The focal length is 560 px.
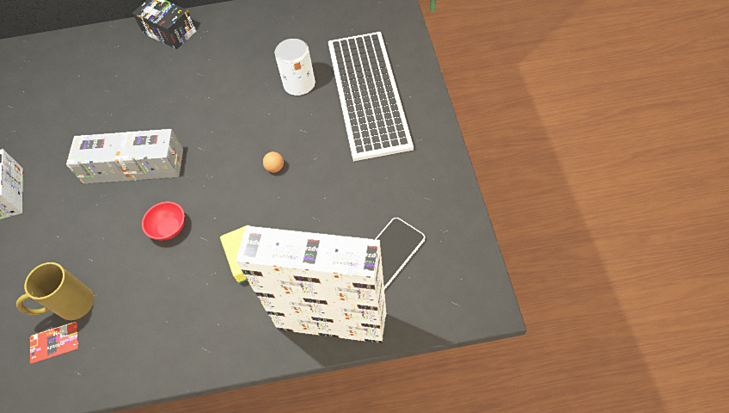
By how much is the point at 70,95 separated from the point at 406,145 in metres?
0.82

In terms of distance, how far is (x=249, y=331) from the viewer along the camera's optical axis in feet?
3.31

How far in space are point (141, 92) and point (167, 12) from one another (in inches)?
8.39

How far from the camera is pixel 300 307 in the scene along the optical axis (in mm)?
885

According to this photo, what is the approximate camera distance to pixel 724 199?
206.6 cm

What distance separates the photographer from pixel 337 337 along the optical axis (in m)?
0.99

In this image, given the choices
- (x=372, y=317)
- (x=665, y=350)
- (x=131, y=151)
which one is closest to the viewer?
(x=372, y=317)

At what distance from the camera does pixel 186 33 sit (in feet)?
4.59

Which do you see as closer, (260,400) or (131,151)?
(131,151)

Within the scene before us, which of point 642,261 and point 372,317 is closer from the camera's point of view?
point 372,317

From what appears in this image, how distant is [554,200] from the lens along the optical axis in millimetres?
2110

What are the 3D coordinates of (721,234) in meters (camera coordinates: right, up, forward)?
(1.274, -0.100, 1.995)

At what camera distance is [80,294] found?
1017 mm

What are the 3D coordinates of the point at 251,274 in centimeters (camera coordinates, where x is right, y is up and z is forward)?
(-16.0, -9.6, 79.2)

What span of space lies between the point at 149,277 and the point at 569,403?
4.363 feet

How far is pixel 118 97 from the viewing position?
1.33 metres

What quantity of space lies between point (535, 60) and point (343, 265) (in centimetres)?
203.3
